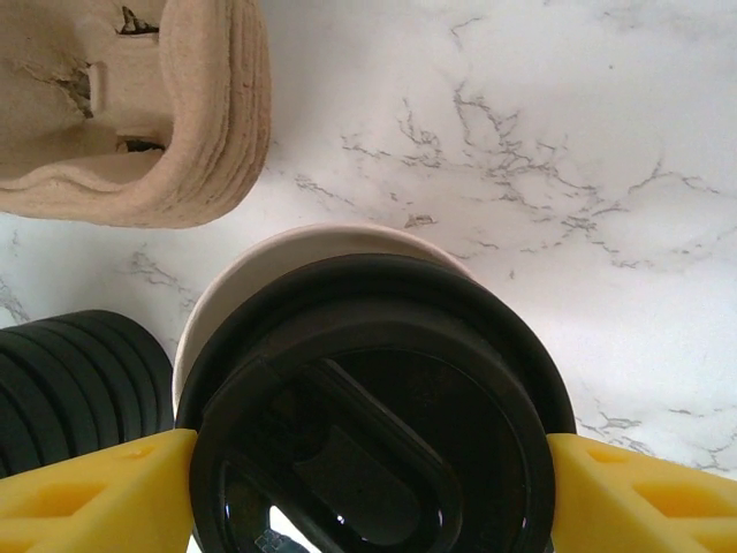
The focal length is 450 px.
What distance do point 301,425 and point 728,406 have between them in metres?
0.211

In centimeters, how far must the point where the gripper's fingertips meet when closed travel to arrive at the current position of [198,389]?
3.9

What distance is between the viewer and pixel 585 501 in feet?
0.242

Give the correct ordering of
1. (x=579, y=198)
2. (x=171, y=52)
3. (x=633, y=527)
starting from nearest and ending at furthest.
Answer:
(x=633, y=527)
(x=171, y=52)
(x=579, y=198)

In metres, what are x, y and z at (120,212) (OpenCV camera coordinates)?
(-0.078, -0.021, 0.142)

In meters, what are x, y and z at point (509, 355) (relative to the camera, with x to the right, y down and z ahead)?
(0.029, 0.015, 0.092)

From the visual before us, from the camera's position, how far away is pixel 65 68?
0.579ft

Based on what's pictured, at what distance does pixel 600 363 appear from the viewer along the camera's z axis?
206 millimetres

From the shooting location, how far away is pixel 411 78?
0.678 ft

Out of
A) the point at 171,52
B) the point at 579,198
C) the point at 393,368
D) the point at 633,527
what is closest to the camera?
the point at 633,527

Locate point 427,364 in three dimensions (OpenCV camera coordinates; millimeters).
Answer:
(11, 15, 82)

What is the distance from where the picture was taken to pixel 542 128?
20.1 cm

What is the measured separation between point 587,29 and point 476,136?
64mm

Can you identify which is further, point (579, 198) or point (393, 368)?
point (579, 198)

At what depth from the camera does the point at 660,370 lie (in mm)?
202

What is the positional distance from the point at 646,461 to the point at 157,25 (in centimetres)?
21.4

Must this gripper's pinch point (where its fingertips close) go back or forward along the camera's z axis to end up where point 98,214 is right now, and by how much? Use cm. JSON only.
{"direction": "forward", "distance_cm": 5.1}

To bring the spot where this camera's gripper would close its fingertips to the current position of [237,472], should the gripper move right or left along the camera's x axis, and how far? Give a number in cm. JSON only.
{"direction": "left", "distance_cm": 2.5}

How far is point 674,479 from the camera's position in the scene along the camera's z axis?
7.0 centimetres

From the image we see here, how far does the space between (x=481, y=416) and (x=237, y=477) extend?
1.83 inches

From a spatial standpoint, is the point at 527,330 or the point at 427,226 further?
the point at 427,226

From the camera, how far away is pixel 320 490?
84mm

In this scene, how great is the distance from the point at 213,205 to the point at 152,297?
94 millimetres

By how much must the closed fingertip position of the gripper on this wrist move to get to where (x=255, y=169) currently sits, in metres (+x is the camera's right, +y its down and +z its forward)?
(-0.044, -0.078, 0.079)

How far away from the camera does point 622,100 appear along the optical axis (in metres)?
0.195

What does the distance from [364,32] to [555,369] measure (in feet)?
0.589
